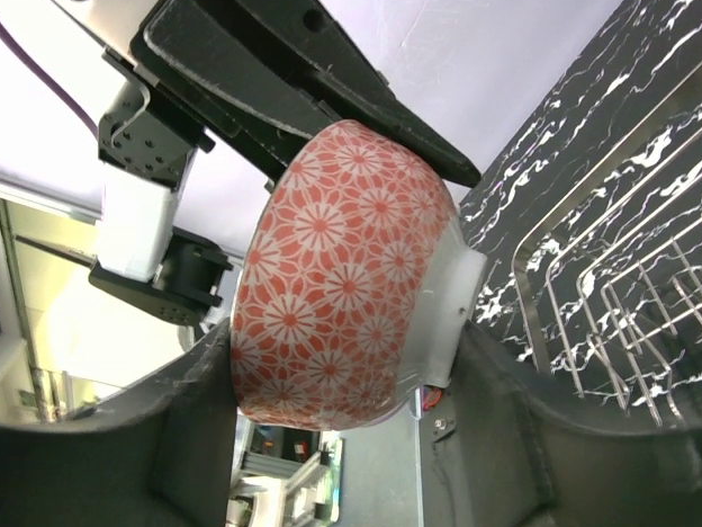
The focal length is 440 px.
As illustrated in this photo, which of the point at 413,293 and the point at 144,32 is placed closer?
the point at 413,293

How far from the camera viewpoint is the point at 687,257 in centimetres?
35.0

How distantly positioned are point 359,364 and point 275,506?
3.809 ft

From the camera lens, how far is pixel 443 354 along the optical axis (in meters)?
0.129

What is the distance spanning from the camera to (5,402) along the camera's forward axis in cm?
346.8

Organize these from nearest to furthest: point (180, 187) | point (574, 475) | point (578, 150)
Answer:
point (574, 475)
point (180, 187)
point (578, 150)

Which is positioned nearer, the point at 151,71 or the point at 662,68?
the point at 151,71

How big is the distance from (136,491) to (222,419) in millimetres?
39

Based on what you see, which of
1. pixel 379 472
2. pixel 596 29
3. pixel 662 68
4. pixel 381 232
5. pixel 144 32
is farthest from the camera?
pixel 379 472

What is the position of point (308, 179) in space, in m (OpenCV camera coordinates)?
(-0.011, -0.023, 0.119)

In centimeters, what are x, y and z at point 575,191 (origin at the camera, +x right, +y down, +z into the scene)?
(25.8, -8.2, 50.0)

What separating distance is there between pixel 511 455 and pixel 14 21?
831 millimetres

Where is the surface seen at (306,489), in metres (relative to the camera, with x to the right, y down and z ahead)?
(-0.104, 0.526, 1.020)

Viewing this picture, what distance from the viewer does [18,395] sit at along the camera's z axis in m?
3.554

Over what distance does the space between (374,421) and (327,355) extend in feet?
0.120

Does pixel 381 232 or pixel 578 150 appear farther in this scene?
pixel 578 150

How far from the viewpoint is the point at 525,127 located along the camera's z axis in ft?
2.124

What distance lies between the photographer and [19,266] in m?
2.641

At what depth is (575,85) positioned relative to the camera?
0.567 metres

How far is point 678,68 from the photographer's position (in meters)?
0.419

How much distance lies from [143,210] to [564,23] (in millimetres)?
569

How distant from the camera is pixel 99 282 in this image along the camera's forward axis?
44.8cm

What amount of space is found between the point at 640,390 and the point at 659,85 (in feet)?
0.993
